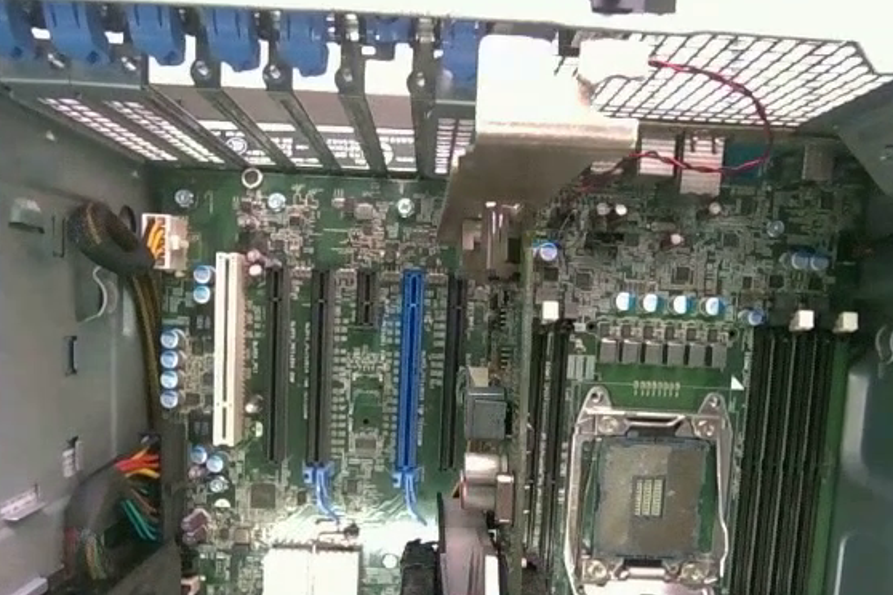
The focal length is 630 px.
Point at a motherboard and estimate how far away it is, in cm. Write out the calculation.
Position in the image: (346, 376)
Opposite edges: (161, 404), (838, 387)
Apparent span = √((838 - 161)² + (404 - 387)²) = 677 px
True span ≈ 31.5 cm
Depth = focal length × true span / apparent span = 630 × 31.5 / 677 = 29.3 cm
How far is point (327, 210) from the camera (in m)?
0.287
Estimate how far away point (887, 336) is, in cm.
27.2
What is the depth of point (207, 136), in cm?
23.1
